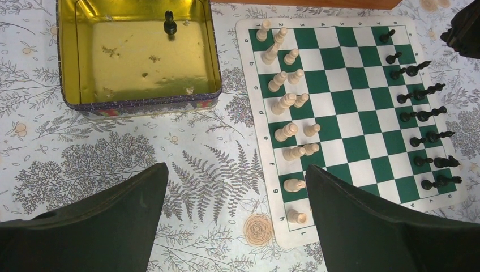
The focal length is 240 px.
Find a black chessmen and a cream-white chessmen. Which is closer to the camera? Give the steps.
Black chessmen: at (385, 36), depth ≈ 41.1 cm
Cream-white chessmen: at (265, 25), depth ≈ 34.1 cm
Compare the depths: 34.1 < 41.1
Closer: cream-white chessmen
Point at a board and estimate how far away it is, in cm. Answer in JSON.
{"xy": [367, 153], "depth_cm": 36.8}
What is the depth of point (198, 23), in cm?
35.0
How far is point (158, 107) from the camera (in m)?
0.288
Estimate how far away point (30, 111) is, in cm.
28.6
